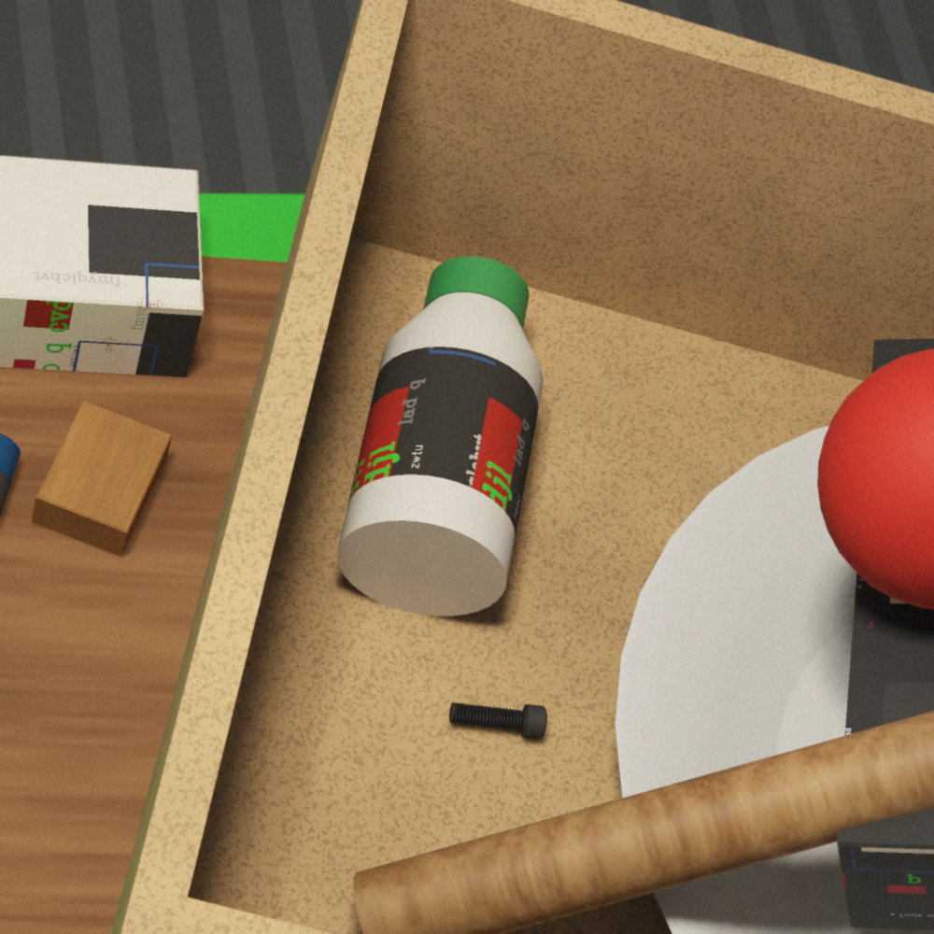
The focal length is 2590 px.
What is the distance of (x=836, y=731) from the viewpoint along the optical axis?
739mm

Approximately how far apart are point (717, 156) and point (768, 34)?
1.425 m

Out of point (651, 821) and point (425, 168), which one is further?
point (425, 168)

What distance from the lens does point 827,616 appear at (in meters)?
0.757

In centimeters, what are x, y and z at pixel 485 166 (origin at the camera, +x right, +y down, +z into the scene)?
(0.5, -8.8, 76.2)

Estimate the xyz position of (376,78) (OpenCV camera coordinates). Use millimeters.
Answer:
(-24, -102, 679)

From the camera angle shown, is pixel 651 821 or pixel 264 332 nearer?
pixel 651 821

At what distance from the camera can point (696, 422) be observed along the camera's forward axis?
79.1 cm

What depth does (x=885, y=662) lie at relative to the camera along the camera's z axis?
0.674 metres

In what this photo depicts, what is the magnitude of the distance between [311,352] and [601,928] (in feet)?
0.593

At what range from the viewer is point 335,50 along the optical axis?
2.012 m

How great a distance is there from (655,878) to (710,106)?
0.717 ft

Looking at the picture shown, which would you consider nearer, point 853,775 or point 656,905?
point 853,775

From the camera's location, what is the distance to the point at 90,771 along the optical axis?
68.7 centimetres

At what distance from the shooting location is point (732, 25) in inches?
83.71

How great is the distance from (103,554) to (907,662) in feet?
0.731

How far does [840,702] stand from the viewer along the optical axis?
745mm

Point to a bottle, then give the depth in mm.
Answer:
(446, 447), 707 mm
